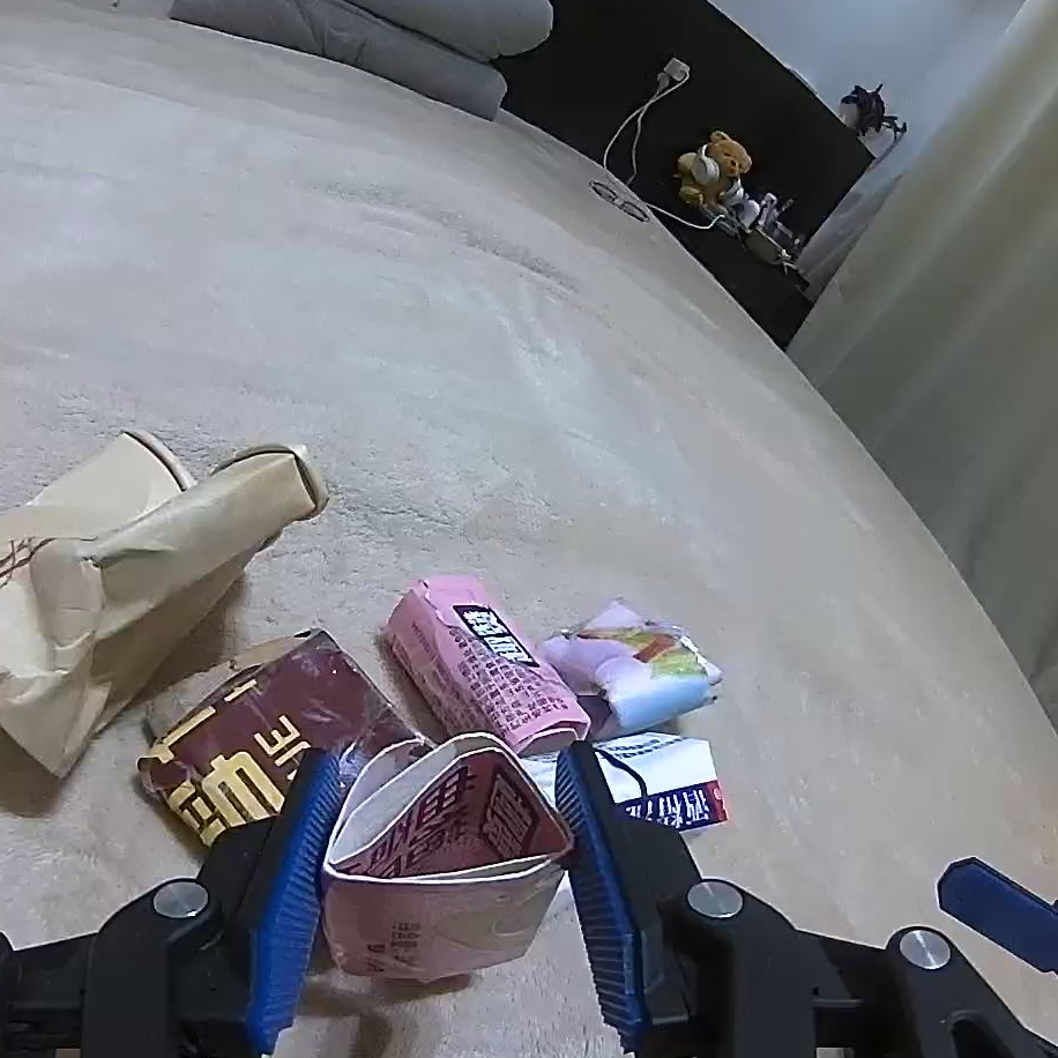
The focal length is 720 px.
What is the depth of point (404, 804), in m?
0.11
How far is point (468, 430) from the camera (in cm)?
28.9
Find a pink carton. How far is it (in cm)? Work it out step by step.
Location: (452, 638)
Edges: (435, 713), (524, 639)
Size in pixels = √((524 − 435)² + (713 − 639)²) = 116 px
True size ≈ 3.1 cm
Distance = focal length × true size / size in pixels = 720 × 3.1 / 116 = 19.2 cm
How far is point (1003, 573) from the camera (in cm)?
112.4
